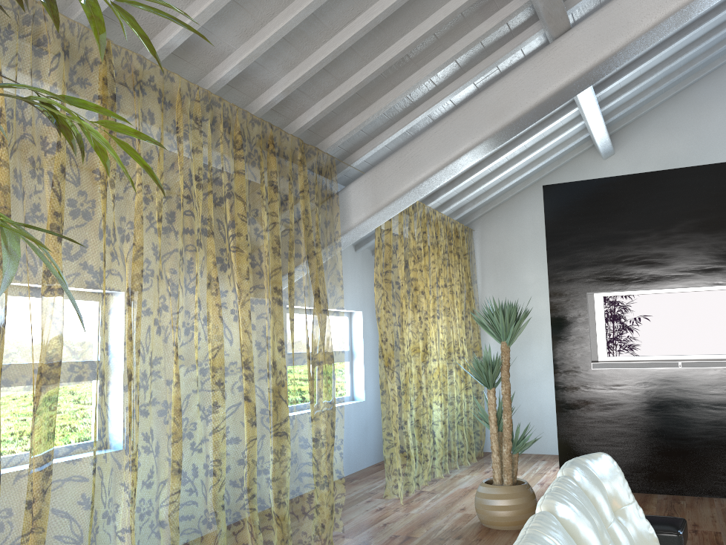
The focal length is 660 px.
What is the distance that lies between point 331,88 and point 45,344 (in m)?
12.4

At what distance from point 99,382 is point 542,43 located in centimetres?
490

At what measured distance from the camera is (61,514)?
6647mm

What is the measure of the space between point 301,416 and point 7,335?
145 inches

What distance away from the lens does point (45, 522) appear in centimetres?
733

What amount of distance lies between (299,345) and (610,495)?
7.08 meters

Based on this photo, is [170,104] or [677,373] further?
[170,104]

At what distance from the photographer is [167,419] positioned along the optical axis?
22.7 ft

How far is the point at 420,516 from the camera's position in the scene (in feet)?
15.6

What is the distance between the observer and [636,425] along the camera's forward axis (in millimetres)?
5311

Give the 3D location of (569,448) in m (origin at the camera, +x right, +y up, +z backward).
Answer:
(1.74, -1.48, -5.51)

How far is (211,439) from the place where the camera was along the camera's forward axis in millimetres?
7503

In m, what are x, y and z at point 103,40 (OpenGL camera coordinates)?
(-0.47, 0.42, -1.19)

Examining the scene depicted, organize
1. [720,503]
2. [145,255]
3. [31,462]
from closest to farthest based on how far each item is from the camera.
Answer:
[720,503], [145,255], [31,462]

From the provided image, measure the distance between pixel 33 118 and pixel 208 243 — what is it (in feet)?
21.8

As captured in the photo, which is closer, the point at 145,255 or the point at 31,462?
the point at 145,255

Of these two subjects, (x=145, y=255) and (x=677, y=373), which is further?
(x=145, y=255)

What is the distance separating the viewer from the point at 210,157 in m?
11.8

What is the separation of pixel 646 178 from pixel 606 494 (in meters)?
3.81

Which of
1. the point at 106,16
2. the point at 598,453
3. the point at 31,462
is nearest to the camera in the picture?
the point at 598,453

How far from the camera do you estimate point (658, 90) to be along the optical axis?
6588mm

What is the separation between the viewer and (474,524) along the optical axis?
450 centimetres

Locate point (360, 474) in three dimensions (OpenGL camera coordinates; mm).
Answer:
(-25, -1967, -6416)
